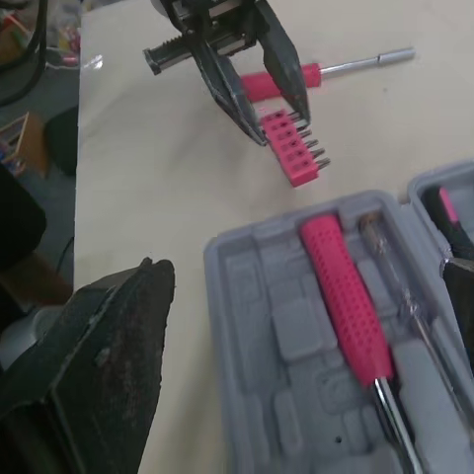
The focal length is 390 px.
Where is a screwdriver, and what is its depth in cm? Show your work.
Location: (364, 348)
Opposite edges: (344, 354), (385, 339)
Apparent span = √((385 − 344)² + (354 − 339)²) = 44 px
Actual span ≈ 2.1 cm
Distance = focal length × actual span / apparent span = 390 × 2.1 / 44 = 18.6 cm
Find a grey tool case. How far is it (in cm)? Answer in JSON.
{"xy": [298, 415], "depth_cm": 16.8}
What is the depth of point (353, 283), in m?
0.20
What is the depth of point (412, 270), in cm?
20.0
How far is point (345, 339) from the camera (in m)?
0.18
